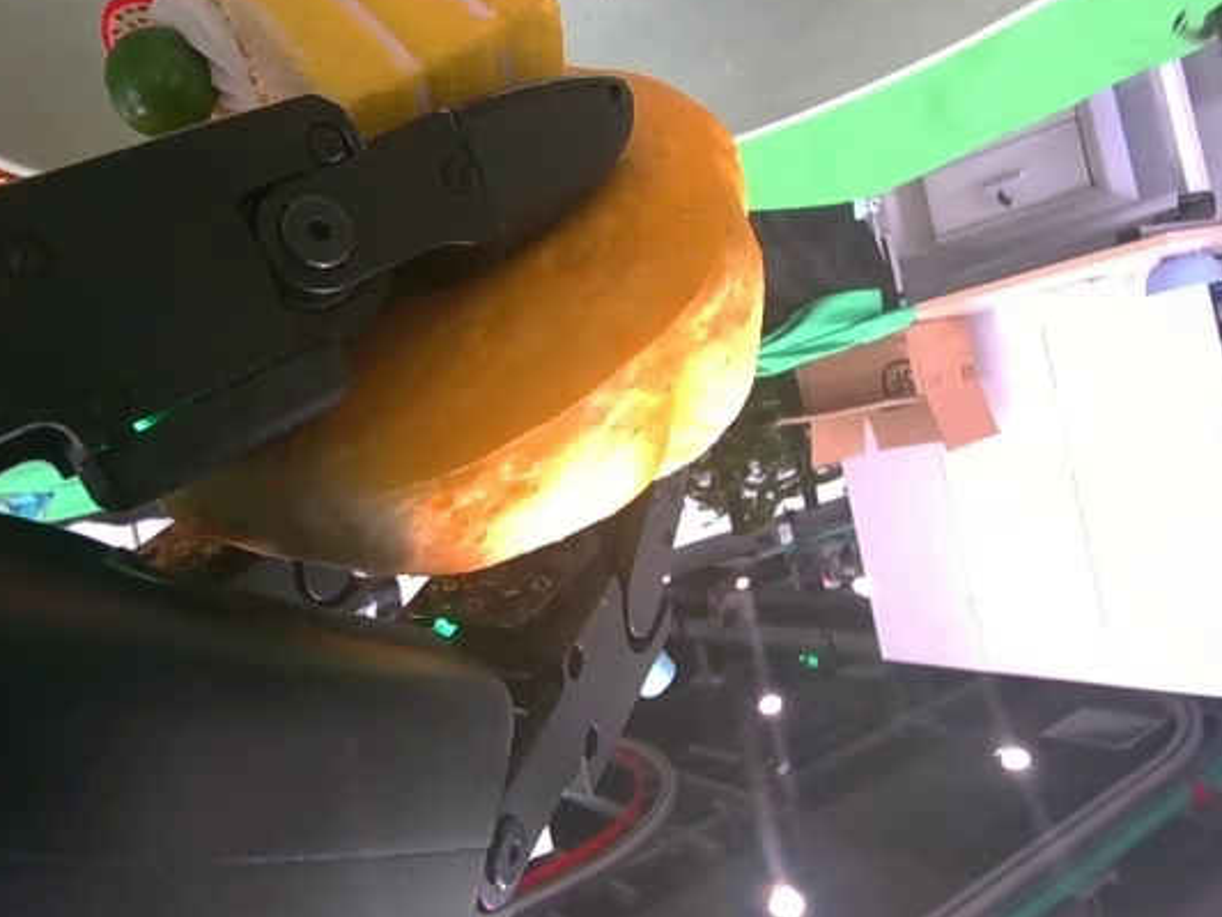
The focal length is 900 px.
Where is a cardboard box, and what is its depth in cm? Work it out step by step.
Location: (910, 384)
Edges: (787, 424), (976, 374)
Span in pixels = sqrt((976 - 787)**2 + (424 - 374)**2) = 196 px
Actual span ~ 51.8 cm
Depth = focal length * actual span / span in pixels = 900 * 51.8 / 196 = 237.9 cm
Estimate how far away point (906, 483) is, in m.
2.823
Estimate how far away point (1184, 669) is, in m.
2.268
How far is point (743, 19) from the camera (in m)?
0.207
